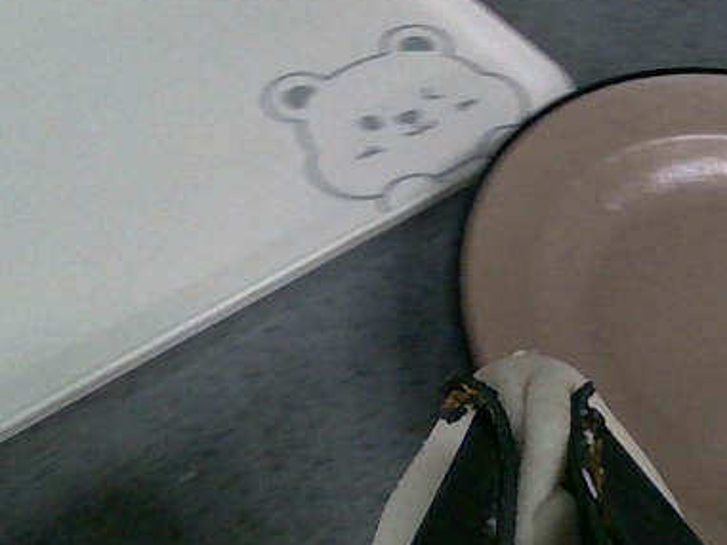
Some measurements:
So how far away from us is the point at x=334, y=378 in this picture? It's roughly 277mm from the lens.
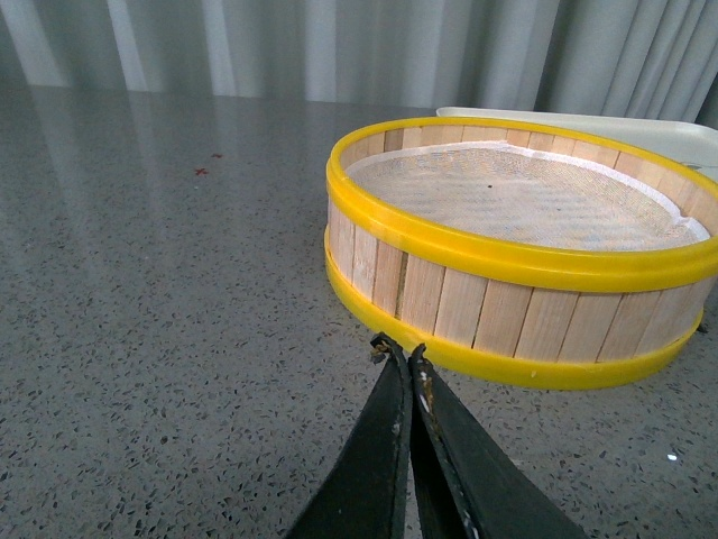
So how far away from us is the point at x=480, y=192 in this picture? It's roughly 317mm from the lens.
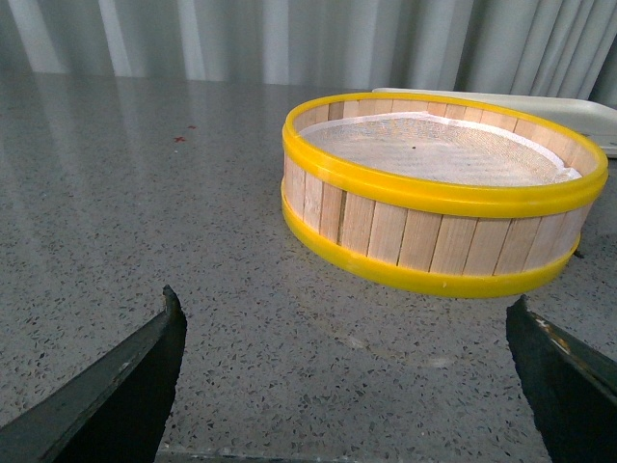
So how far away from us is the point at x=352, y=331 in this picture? It's roughly 193mm from the lens.
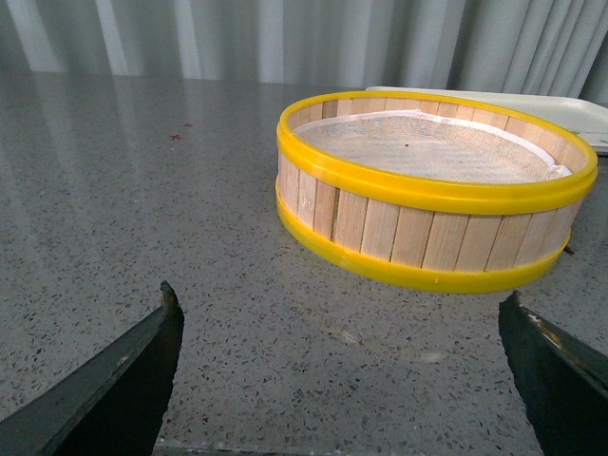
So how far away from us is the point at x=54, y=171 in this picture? It's roughly 340mm from the lens.
